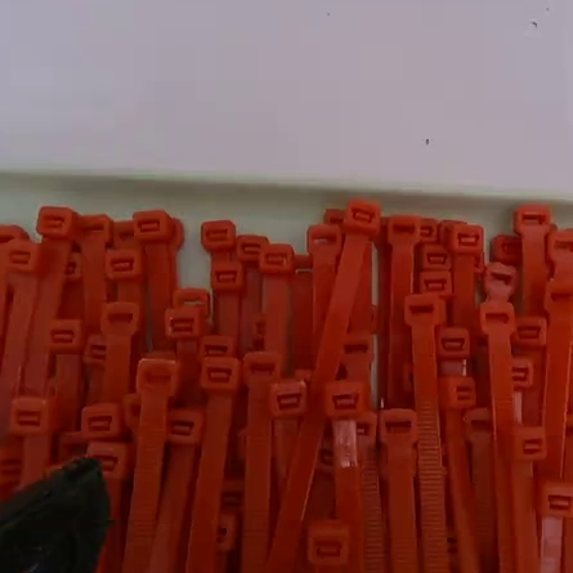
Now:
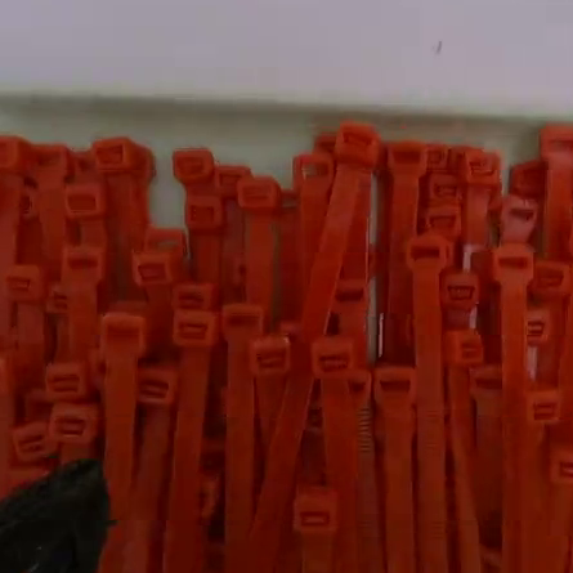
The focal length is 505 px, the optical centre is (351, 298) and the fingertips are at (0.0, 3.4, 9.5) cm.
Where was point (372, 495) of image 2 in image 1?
[379, 530]
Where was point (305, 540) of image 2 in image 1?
[318, 571]
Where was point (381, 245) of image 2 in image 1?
[382, 306]
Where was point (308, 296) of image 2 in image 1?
[320, 346]
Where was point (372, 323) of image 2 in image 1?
[374, 375]
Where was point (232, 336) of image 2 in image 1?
[252, 382]
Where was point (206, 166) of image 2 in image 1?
[230, 236]
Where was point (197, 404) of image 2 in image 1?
[220, 444]
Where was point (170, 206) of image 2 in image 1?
[197, 271]
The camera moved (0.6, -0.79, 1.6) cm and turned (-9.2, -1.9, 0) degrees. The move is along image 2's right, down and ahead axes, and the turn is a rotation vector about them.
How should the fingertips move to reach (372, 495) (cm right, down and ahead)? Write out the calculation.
Same point in image 1: (379, 530)
Lens distortion: small
Without the rotation = (379, 530) rotated by (9.2, 1.9, 0) degrees = (394, 438)
Disparity in y = 438 - 495 = -57 px
Pixels from centre = 438 - 298 = 140 px
Depth = (focal length × move down - pixels from centre × move ahead) / disparity = (505 × (-0.79) - 140 × 1.6) / (-57) = (-398.95 - 224) / (-57) = -622.95 / (-57) = 10.9 cm
Right of the camera = (x - centre x) × depth / focal length = (372 - 351) × 10.9 / 505 = 0.5 cm
Down from the camera = (y - centre y) × depth / focal length = (495 - 298) × 10.9 / 505 = 4.3 cm
Offset = (right, down, depth) - fingertips = (0.5, 4.3, 10.9) - (0.0, 3.4, 9.5) = (0.5, 0.9, 1.4) cm
Between the fingers? maybe
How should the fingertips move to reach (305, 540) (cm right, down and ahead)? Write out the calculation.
Same point in image 1: (318, 571)
Lens distortion: small
Without the rotation = (318, 571) rotated by (9.2, 1.9, 0) degrees = (337, 473)
Disparity in y = 473 - 540 = -67 px
Pixels from centre = 473 - 298 = 175 px
Depth = (focal length × move down - pixels from centre × move ahead) / disparity = (505 × (-0.79) - 175 × 1.6) / (-67) = (-398.95 - 280) / (-67) = -678.95 / (-67) = 10.1 cm
Right of the camera = (x - centre x) × depth / focal length = (305 - 351) × 10.1 / 505 = -0.9 cm
Down from the camera = (y - centre y) × depth / focal length = (540 - 298) × 10.1 / 505 = 4.8 cm
Offset = (right, down, depth) - fingertips = (-0.9, 4.8, 10.1) - (0.0, 3.4, 9.5) = (-0.9, 1.4, 0.6) cm
Between the fingers? maybe
